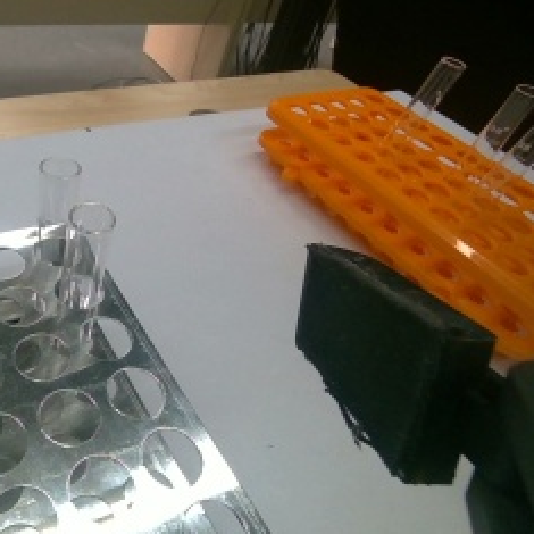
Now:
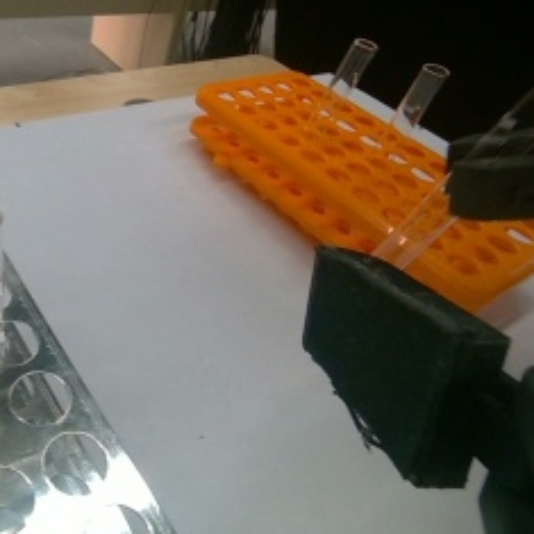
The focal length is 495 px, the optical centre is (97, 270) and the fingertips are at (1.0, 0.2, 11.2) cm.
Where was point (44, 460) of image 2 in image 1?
[142, 452]
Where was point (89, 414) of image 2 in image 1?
[183, 412]
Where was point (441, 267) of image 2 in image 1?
[527, 293]
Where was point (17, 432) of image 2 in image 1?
[115, 424]
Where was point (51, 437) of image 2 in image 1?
[147, 431]
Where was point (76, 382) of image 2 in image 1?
[169, 381]
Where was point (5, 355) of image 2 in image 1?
[91, 350]
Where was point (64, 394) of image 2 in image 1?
[158, 391]
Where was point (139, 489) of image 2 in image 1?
[234, 488]
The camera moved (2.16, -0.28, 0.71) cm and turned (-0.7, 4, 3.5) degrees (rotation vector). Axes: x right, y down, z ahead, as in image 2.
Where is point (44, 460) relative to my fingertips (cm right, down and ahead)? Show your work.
In image 1: (142, 452)
Lens distortion: small
Corrected for the turn = (142, 452) rotated by (0.7, -4, -3.5) degrees = (118, 442)
Shift in x = 118 - 44 = 74 px
Pixels from centre = 118 - 97 = 21 px
Depth = (focal length * move right - pixels from centre * move ahead) / shift = (495 * 2.16 - 21 * 0.71) / 74 = (1069.2 - 14.91) / 74 = 1054.29 / 74 = 14.2 cm
Right of the camera = (x - centre x) * depth / focal length = (44 - 97) * 14.2 / 495 = -1.5 cm
Down from the camera = (y - centre y) * depth / focal length = (460 - 270) * 14.2 / 495 = 5.5 cm
Offset = (right, down, depth) - fingertips = (-1.5, 5.5, 14.2) - (1.0, 0.2, 11.2) = (-2.5, 5.3, 3.0) cm
Would the fingertips close on that exact spot? no
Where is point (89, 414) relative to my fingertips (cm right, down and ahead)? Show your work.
In image 1: (183, 412)
Lens distortion: small
Corrected for the turn = (183, 412) rotated by (0.7, -4, -3.5) degrees = (156, 400)
Shift in x = 156 - 89 = 67 px
Pixels from centre = 156 - 97 = 59 px
Depth = (focal length * move right - pixels from centre * move ahead) / shift = (495 * 2.16 - 59 * 0.71) / 67 = (1069.2 - 41.89) / 67 = 1027.31 / 67 = 15.3 cm
Right of the camera = (x - centre x) * depth / focal length = (89 - 97) * 15.3 / 495 = -0.2 cm
Down from the camera = (y - centre y) * depth / focal length = (414 - 270) * 15.3 / 495 = 4.5 cm
Offset = (right, down, depth) - fingertips = (-0.2, 4.5, 15.3) - (1.0, 0.2, 11.2) = (-1.2, 4.3, 4.1) cm
Would the fingertips close on that exact spot? no
